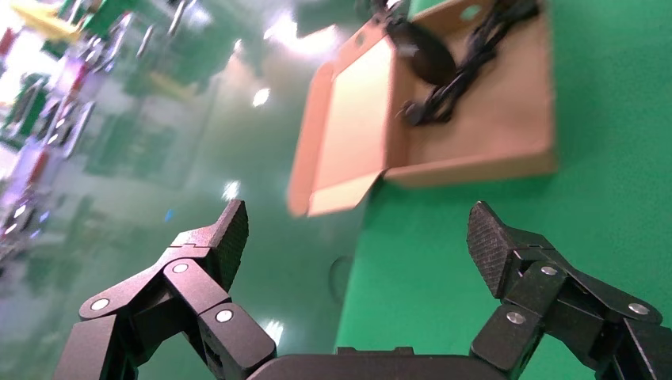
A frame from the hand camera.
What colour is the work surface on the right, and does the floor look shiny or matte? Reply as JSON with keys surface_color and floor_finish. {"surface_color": "green", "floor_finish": "shiny"}
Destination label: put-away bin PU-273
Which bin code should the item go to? Bin PU-273
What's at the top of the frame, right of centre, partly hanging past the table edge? It's an open cardboard box with a black cable and a rounded black object in it.
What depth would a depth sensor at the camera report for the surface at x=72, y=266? Roughly 2.896 m.
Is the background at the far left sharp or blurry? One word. Blurry
